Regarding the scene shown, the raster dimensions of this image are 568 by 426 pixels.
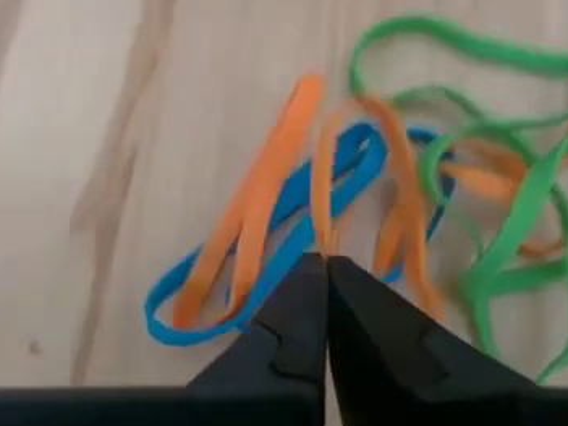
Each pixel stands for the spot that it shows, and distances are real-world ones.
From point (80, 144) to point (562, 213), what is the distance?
13.9 cm

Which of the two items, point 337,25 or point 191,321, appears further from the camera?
point 337,25

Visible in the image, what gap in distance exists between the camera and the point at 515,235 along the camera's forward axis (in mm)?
133

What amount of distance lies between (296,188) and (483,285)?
0.054 meters

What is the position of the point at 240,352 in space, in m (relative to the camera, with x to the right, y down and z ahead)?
(-0.005, 0.017, 0.067)

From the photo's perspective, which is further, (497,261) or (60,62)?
(60,62)

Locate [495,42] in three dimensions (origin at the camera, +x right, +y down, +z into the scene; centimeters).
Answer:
(6.4, -5.2, 15.7)

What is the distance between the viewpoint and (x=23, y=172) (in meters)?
0.151

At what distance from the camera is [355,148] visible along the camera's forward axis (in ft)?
0.487

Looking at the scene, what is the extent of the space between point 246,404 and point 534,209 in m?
0.123

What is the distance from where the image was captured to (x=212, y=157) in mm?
152

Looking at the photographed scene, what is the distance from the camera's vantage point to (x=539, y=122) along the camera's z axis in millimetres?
152

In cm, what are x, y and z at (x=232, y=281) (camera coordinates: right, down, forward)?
(-1.3, 1.7, 13.7)

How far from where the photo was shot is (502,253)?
13.3cm

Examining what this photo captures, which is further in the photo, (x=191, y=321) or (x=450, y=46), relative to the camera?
(x=450, y=46)

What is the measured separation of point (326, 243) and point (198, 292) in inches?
1.42

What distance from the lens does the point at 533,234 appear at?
145 mm

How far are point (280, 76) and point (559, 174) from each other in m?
0.085

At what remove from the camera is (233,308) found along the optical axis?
134 mm

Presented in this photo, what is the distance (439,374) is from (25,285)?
0.121m

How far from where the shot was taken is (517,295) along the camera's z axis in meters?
0.142
